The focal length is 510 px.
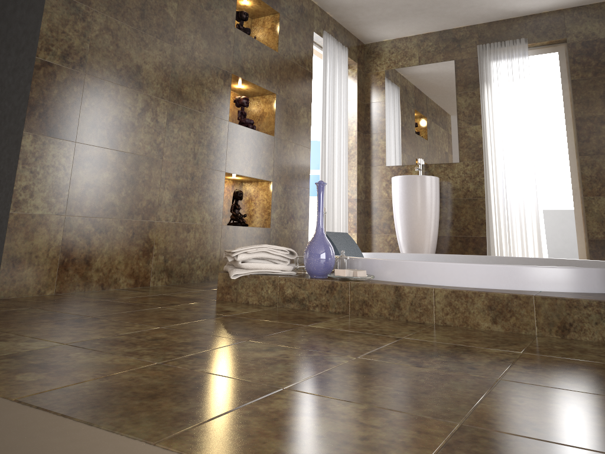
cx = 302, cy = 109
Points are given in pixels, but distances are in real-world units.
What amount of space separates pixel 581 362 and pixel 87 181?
2.21 m

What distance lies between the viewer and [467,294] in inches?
70.3

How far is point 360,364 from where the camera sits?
1.19 m

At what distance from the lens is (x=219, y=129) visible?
3500mm

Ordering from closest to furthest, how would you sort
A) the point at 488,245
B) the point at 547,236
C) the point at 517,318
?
the point at 517,318, the point at 488,245, the point at 547,236

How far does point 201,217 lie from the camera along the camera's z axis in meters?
3.26

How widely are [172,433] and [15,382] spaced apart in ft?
1.38

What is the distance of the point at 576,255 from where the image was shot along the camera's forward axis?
659 centimetres

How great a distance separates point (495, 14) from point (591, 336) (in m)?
3.99

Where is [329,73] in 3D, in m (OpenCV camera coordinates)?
(0.27, -0.35, 4.95)

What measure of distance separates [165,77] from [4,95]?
0.89 m

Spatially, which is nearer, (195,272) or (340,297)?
(340,297)

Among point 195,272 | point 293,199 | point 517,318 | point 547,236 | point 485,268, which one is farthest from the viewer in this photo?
point 547,236

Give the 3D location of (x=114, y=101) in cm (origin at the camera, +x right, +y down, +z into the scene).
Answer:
(-102, -4, 276)

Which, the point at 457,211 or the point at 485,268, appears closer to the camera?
the point at 485,268

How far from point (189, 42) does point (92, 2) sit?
740 millimetres

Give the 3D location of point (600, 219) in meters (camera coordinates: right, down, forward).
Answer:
(2.55, 0.94, 4.36)

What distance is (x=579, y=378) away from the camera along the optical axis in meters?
1.12

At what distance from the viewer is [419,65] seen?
5514 millimetres

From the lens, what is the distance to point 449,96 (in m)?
5.27

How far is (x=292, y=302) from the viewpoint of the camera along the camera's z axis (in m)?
2.12

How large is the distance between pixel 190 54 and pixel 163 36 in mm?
248

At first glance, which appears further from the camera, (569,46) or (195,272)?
(569,46)
